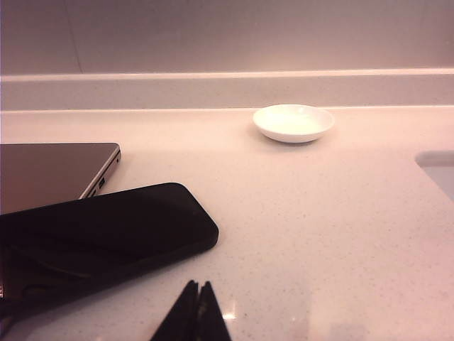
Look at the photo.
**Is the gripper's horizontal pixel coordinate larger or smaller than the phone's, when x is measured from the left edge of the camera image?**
Larger.

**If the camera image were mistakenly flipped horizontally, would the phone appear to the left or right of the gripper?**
Right.

